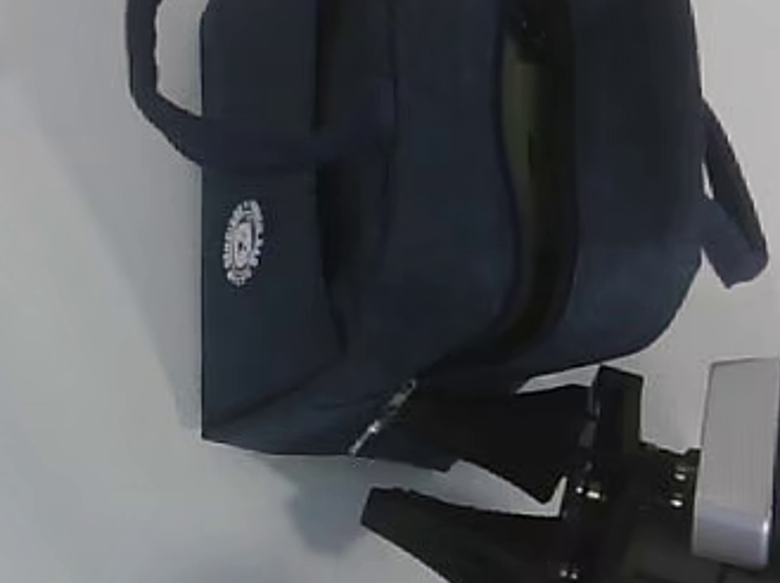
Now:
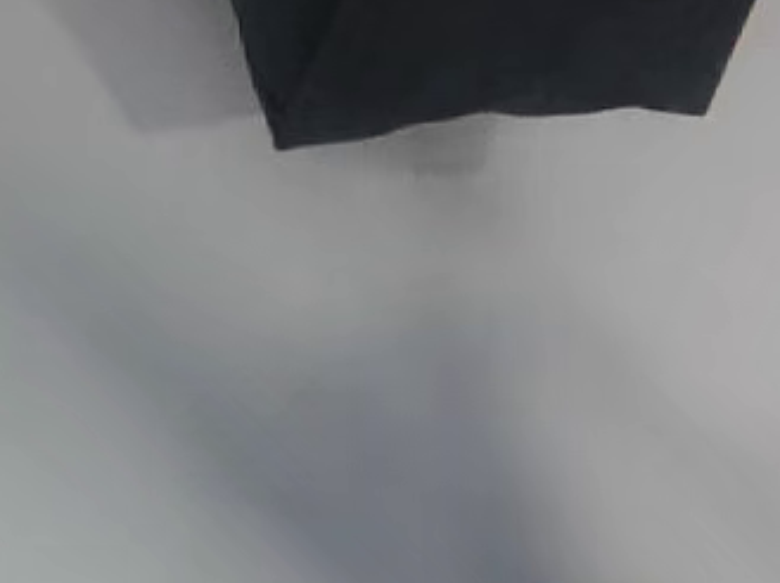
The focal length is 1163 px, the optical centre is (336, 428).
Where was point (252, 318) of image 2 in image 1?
[184, 489]
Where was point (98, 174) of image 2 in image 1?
[121, 364]
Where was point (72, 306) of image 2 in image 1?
[73, 442]
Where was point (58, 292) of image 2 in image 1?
[68, 430]
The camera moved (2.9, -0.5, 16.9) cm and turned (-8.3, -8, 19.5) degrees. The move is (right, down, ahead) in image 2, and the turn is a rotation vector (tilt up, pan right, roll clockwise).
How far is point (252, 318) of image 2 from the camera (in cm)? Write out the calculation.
In image 1: (184, 489)
Lens distortion: small
Corrected for the turn = (184, 489) rotated by (8.3, 8, -19.5) degrees = (345, 343)
Parallax in x = 345 - 252 = 93 px
Pixels from centre = 345 - 336 = 9 px
Depth = (focal length × move right - pixels from centre × move ahead) / parallax = (1163 × 2.9 - 9 × 16.9) / 93 = (3372.7 - 152.1) / 93 = 3220.6 / 93 = 34.6 cm
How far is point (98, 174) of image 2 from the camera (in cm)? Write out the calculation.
In image 1: (121, 364)
Lens distortion: small
Corrected for the turn = (121, 364) rotated by (8.3, 8, -19.5) degrees = (244, 247)
Parallax in x = 244 - 98 = 146 px
Pixels from centre = 244 - 336 = -92 px
Depth = (focal length × move right - pixels from centre × move ahead) / parallax = (1163 × 2.9 - (-92) × 16.9) / 146 = (3372.7 - (-1554.8)) / 146 = 4927.5 / 146 = 33.8 cm
